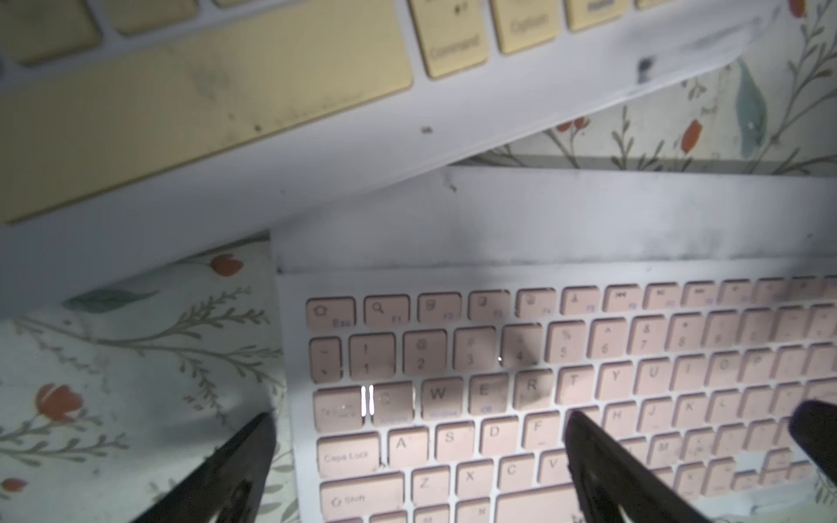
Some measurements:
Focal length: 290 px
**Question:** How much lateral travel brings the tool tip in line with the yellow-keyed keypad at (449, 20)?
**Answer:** right: 6 millimeters

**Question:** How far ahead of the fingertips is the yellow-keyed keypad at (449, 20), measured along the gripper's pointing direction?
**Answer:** 12 millimeters

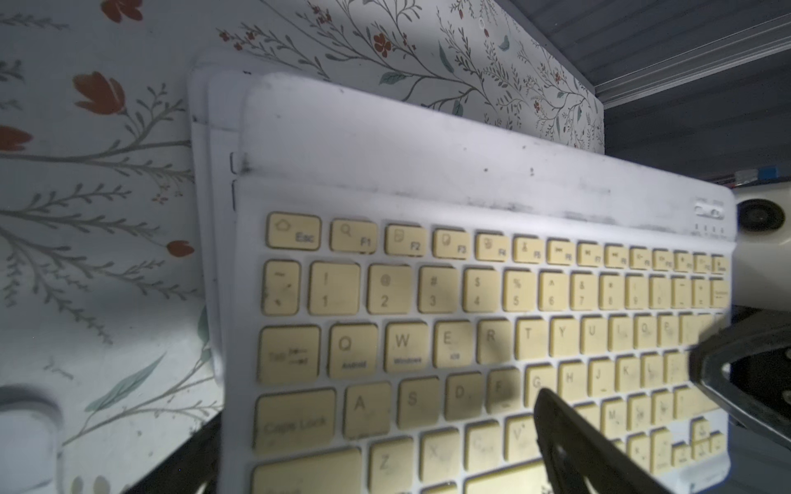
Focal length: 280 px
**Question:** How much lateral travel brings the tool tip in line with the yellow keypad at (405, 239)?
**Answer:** right: 3 millimeters

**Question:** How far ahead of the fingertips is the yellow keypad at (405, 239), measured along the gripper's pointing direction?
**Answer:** 16 millimeters

